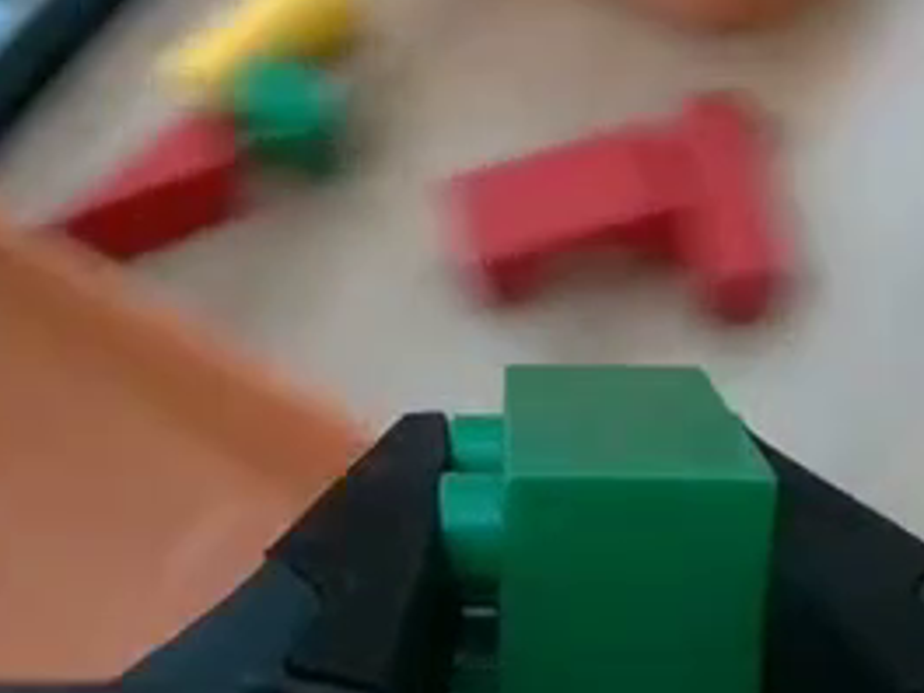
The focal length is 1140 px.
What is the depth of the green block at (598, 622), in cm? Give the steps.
Actual size ≈ 1.9 cm
Opposite edges: (503, 618), (762, 629)
Apparent size = √((762 - 503)² + (629 - 618)²) = 259 px
Distance = focal length · actual size / apparent size = 1140 · 1.9 / 259 = 8.4 cm
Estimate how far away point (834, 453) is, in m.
0.299
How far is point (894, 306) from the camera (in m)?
0.314
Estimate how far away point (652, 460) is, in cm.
8.4
